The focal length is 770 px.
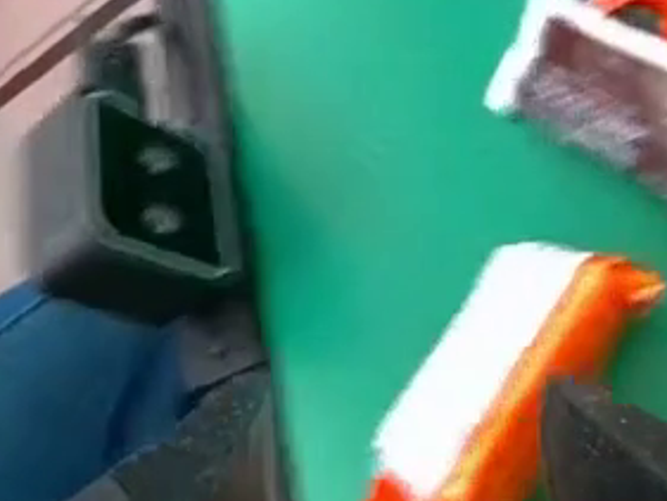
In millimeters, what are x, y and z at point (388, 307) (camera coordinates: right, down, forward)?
(13, 13, 180)

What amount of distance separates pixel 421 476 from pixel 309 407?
0.180 ft

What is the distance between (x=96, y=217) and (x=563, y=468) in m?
0.112

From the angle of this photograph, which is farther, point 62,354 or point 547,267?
point 62,354

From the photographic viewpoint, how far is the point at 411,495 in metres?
0.134

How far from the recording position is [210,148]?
21.1 centimetres

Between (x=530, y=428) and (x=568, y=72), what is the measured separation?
0.070 meters

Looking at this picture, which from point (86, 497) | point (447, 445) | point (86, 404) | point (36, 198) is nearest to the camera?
point (86, 497)

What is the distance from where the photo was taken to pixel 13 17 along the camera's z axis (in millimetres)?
2042

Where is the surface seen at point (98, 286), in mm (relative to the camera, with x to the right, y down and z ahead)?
(-53, 8, 175)

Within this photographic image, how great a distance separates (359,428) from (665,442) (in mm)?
99

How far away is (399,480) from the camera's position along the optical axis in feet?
0.451

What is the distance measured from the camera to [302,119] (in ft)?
0.705

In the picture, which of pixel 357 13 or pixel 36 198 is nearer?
pixel 36 198

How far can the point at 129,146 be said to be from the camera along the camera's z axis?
0.187 meters

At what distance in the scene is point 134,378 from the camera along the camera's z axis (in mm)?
474

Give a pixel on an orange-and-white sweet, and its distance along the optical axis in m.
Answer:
(502, 411), 0.129 m

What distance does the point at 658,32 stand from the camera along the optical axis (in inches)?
5.60
